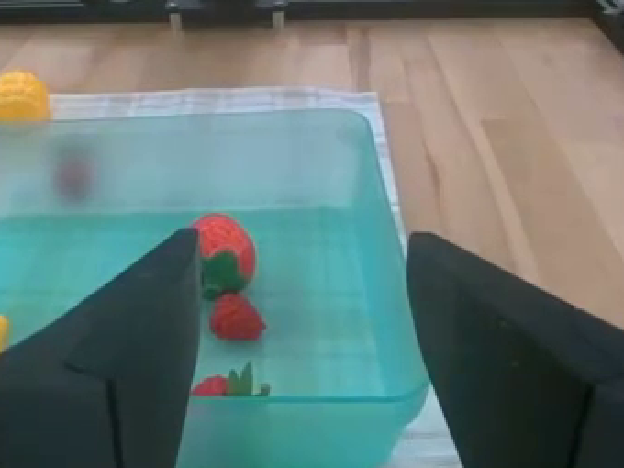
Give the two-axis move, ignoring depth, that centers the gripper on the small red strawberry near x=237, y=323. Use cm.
left 1.2, down 11.4
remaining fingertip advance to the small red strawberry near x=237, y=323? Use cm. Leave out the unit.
15.1
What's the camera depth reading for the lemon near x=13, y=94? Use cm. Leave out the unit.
44.0
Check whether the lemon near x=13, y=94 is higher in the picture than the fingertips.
yes
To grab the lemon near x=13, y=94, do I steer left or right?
left
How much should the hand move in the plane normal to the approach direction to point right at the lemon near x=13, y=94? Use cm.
left 17.9, down 4.3
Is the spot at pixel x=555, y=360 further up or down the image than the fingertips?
down
